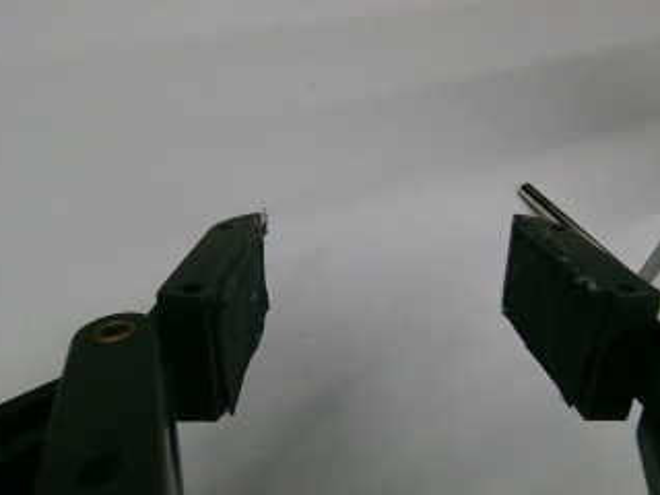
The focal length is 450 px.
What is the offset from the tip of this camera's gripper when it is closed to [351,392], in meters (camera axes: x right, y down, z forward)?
(-0.005, 0.048, 0.027)

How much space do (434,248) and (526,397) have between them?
0.061 m

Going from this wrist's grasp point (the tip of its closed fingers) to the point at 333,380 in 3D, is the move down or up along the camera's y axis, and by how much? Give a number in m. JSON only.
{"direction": "down", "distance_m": 0.045}

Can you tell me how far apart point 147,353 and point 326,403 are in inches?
2.97

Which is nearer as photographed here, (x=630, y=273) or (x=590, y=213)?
(x=630, y=273)

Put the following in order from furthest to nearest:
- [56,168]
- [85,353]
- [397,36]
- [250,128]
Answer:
[397,36]
[250,128]
[56,168]
[85,353]

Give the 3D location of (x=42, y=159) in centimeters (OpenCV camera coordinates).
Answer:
(-10.9, -3.3, 17.6)

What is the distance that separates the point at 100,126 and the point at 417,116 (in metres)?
0.140

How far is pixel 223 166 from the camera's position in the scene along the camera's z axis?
184 millimetres

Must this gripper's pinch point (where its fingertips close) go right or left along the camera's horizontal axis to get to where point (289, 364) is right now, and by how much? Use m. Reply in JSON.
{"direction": "left", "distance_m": 0.023}

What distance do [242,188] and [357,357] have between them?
0.081m

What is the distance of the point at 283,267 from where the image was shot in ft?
0.520

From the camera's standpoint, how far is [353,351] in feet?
0.466

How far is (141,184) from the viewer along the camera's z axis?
17.4cm

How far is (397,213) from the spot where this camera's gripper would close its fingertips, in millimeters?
73

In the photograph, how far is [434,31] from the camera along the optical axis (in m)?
0.264

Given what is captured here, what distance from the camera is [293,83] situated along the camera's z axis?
0.220 meters

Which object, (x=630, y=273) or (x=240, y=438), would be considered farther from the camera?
(x=240, y=438)

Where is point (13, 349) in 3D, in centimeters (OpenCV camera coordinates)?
(-9.1, 3.0, 13.4)

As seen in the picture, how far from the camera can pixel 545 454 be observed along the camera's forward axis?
0.129 meters

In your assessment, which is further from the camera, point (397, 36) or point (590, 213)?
point (397, 36)

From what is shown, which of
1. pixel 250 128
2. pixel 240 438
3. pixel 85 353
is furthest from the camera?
pixel 250 128

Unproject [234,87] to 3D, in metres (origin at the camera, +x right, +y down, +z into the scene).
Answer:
(-0.045, -0.075, 0.213)

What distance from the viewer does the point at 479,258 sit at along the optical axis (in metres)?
0.169

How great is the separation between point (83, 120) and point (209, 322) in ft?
0.510

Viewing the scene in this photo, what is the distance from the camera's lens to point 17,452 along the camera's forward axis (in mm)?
66

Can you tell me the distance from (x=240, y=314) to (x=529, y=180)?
0.159m
